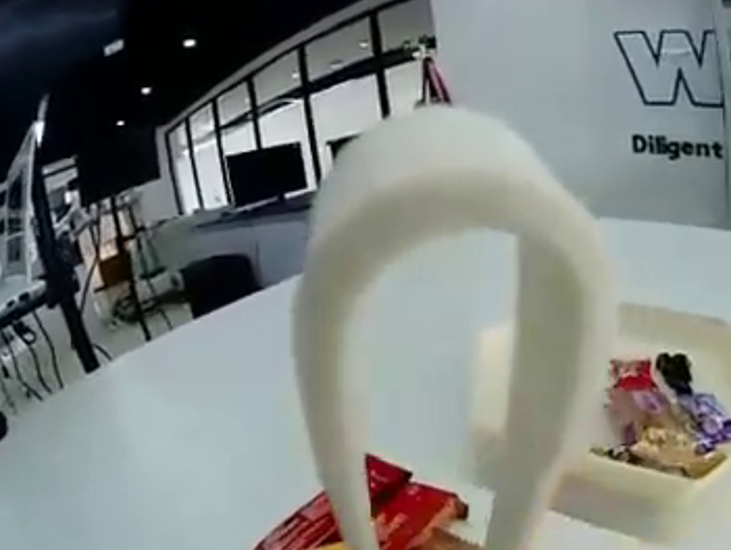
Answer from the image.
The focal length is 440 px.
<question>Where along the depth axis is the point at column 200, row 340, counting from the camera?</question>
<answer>1.7 ft</answer>
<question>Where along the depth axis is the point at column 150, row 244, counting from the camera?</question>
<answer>15.0 ft</answer>
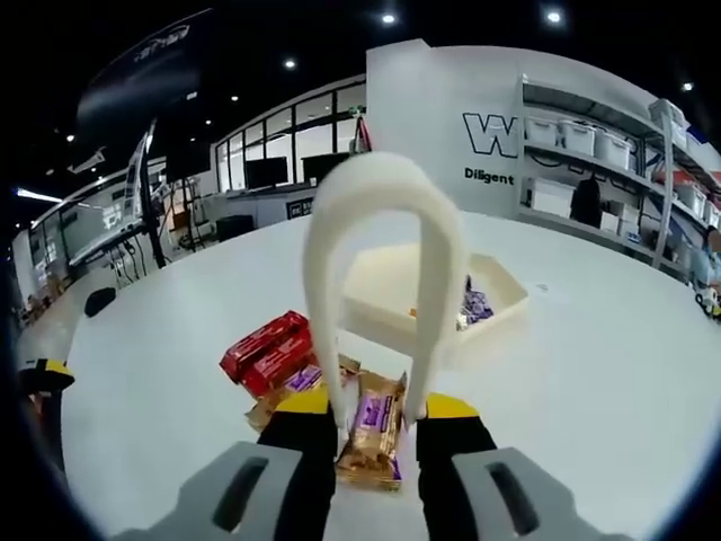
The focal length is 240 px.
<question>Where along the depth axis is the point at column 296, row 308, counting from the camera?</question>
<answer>0.9 ft</answer>
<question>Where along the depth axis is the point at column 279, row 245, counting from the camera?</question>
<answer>1.6 ft</answer>
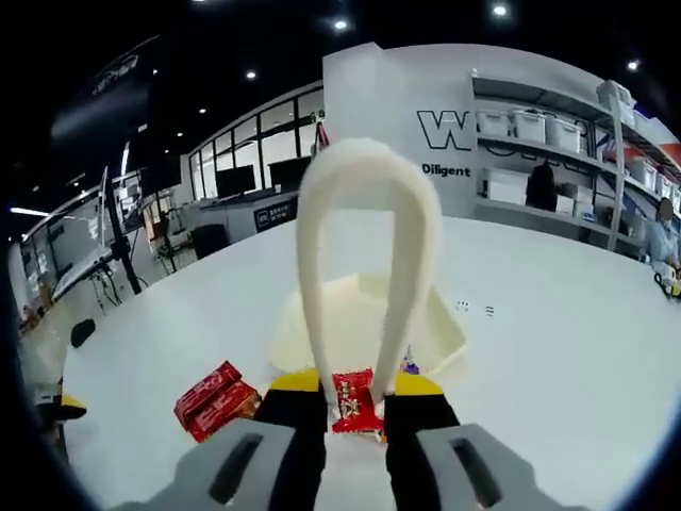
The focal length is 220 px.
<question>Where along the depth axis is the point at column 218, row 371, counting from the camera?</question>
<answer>0.6 ft</answer>
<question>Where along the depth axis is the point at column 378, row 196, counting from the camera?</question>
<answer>7.7 ft</answer>
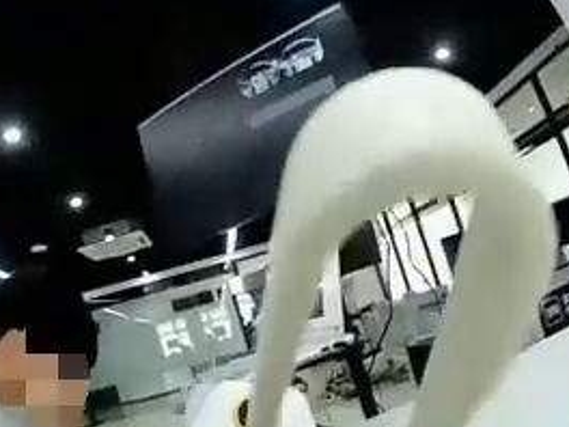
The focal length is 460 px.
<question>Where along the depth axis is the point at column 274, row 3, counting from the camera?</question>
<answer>9.3 ft</answer>
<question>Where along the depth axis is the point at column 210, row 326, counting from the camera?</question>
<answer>18.0 ft</answer>
